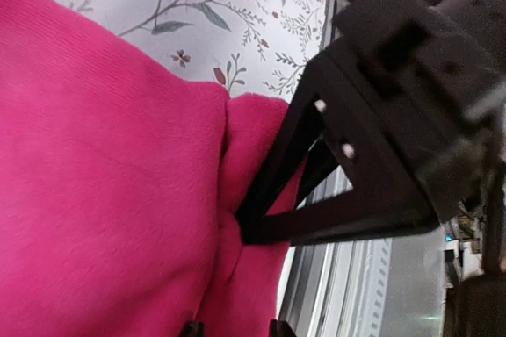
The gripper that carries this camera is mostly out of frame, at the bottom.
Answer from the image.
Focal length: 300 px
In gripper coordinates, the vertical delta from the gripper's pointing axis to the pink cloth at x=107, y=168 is 2.0 in up.
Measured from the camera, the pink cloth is 3.7 in away.
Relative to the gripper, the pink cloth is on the left.
